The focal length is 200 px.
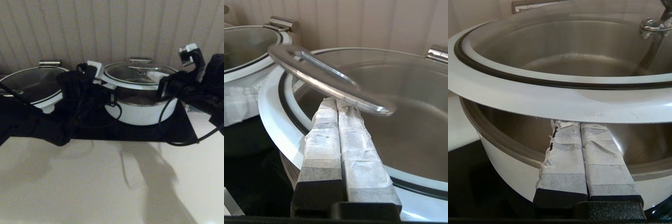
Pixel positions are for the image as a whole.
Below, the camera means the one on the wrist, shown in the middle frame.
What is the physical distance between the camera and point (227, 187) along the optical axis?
11.85 inches

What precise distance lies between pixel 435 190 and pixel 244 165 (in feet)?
1.01

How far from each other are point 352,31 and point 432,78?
0.23 metres

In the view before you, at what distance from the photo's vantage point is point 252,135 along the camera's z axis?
390mm

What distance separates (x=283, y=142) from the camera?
0.14m

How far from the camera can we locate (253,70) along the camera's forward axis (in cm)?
37.3

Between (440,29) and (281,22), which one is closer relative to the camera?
(440,29)

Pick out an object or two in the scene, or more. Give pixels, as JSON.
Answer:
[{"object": "lid", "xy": [431, 124]}, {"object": "steel handle", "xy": [332, 77]}]

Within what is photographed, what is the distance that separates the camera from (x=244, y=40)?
1.784 feet

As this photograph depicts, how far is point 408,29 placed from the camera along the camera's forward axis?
0.37 m

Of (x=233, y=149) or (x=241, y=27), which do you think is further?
(x=241, y=27)

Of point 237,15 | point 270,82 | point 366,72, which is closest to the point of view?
point 270,82

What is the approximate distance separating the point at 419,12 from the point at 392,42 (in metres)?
0.07

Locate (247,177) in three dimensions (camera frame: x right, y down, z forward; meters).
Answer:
(-0.145, 0.109, 0.314)

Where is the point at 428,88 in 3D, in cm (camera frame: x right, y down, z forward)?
(14.1, -3.5, 31.4)

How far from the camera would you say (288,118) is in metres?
0.16

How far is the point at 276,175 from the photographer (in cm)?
31.6
